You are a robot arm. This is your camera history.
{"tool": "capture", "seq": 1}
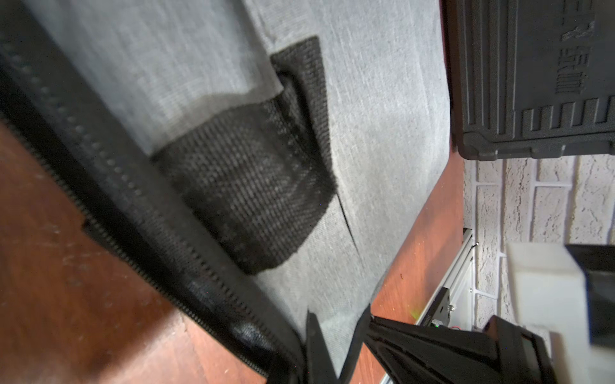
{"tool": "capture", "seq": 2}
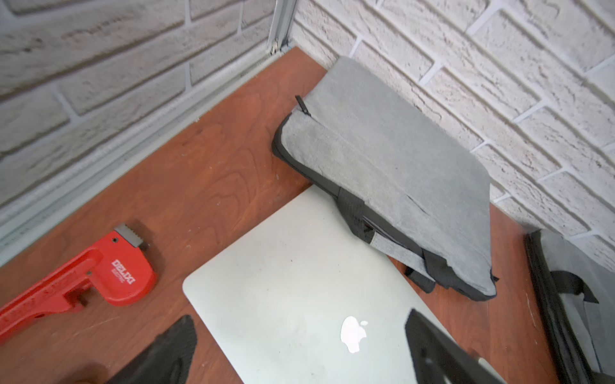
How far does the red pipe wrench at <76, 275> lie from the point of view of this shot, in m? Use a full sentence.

The camera is separated from the red pipe wrench at <76, 275> by 0.178 metres.

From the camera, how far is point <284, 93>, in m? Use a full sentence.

Measured from the camera, point <284, 93> is 0.376 metres away.

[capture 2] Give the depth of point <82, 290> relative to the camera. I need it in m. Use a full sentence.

Point <82, 290> lies at roughly 0.182 metres from the camera.

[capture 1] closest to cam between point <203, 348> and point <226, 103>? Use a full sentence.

Looking at point <203, 348> and point <226, 103>, the camera sits closer to point <226, 103>.

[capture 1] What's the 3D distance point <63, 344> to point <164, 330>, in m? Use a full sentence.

A string stretched from point <63, 344> to point <164, 330> would measure 0.033 metres.

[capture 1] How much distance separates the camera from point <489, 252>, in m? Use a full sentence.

The range from the camera to point <489, 252> is 0.535 metres.

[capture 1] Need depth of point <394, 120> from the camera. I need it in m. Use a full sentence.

The camera sees point <394, 120> at a depth of 0.149 metres.

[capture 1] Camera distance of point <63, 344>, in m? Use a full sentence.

The distance from the camera to point <63, 344> comes out to 0.080 metres.

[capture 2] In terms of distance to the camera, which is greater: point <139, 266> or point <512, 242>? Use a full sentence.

Of point <139, 266> and point <512, 242>, the one sitting further away is point <512, 242>.

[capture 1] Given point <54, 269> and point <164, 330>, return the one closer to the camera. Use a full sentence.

In the depth comparison of point <54, 269> and point <164, 330>, the closer one is point <54, 269>.

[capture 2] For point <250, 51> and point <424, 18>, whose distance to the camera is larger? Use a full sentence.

Checking point <250, 51> against point <424, 18>, the farther from the camera turns out to be point <250, 51>.

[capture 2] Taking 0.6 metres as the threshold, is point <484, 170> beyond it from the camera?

No.

